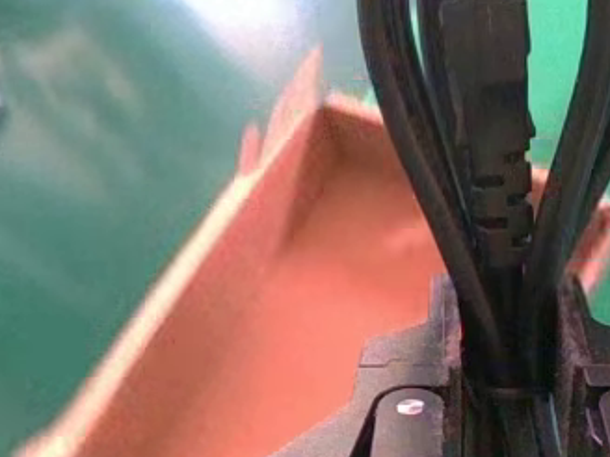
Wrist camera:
- What is the distance between the camera and the spot at column 581, row 142? I need it in inches. Tell me briefly.
- 5 inches or so.
- How far is the spot at column 292, row 283 from where the picture was taken? I need it in inches. Tell me briefly.
- About 17 inches from the camera.
- i need the depth for the spot at column 140, row 411
I need it in inches. Tell me briefly.
- 15 inches or so.
- Determine whether the spot at column 281, row 405 is positioned at a distance of less than 30 inches from the camera.
- yes
- Tell me how far into the scene the spot at column 144, row 435 sits, measured from the camera. I need it in inches. Tell me briefly.
- About 15 inches from the camera.
- More than 12 inches between the camera and the spot at column 380, row 272?
- yes
